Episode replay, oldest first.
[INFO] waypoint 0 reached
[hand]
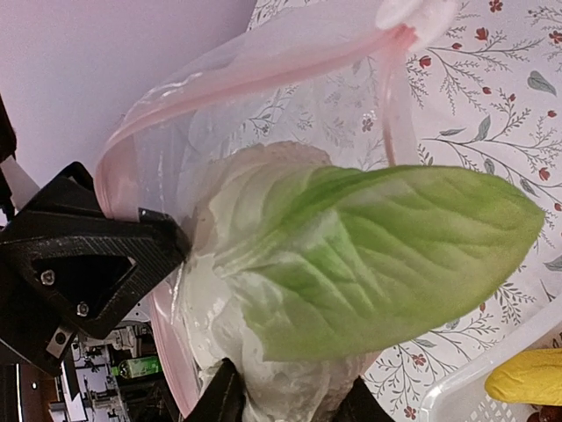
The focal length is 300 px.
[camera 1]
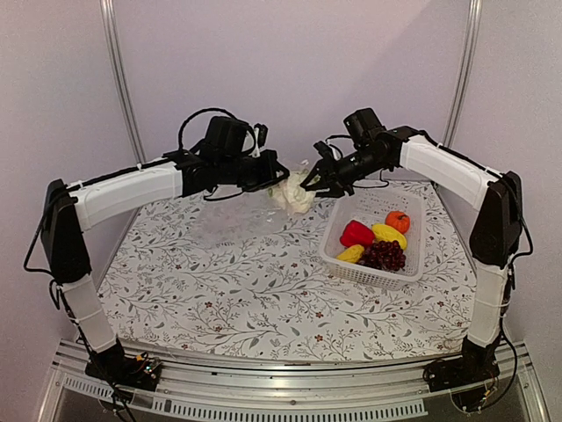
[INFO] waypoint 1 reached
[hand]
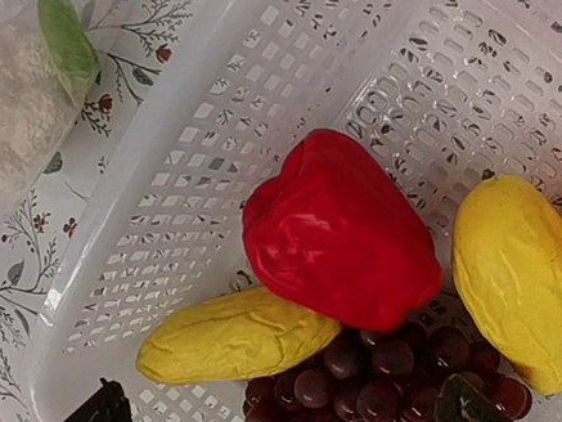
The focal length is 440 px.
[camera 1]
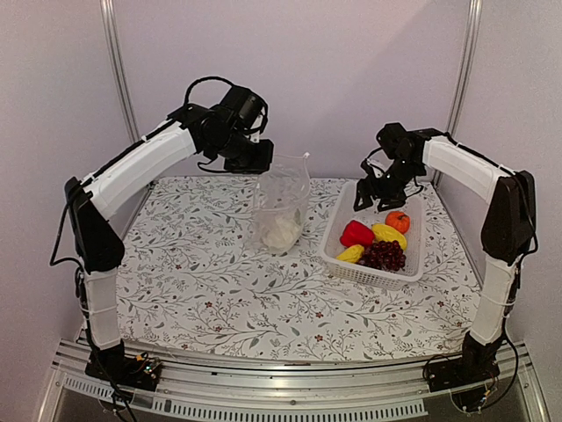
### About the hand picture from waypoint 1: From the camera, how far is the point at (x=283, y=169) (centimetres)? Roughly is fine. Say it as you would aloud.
Twenty-one centimetres

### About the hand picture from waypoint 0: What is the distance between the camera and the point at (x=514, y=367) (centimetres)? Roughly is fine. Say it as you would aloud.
Seventeen centimetres

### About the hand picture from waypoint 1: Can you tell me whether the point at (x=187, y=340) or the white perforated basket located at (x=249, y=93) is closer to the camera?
The white perforated basket located at (x=249, y=93)

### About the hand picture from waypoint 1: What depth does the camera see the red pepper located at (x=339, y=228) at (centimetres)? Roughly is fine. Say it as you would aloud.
Sixteen centimetres

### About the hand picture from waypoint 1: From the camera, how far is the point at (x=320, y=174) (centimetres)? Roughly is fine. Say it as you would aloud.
Seventeen centimetres

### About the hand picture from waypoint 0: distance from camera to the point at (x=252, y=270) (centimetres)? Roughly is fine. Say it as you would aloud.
Seven centimetres

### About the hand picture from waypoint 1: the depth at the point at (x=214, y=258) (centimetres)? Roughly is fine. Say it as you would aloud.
Twenty-five centimetres

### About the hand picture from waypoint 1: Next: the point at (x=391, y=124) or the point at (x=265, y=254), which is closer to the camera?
The point at (x=265, y=254)

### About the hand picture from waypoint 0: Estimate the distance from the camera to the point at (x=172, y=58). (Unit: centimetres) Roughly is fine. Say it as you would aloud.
Fifty-seven centimetres

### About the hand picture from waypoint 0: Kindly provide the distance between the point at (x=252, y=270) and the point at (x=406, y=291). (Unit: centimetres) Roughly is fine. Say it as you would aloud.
Four centimetres

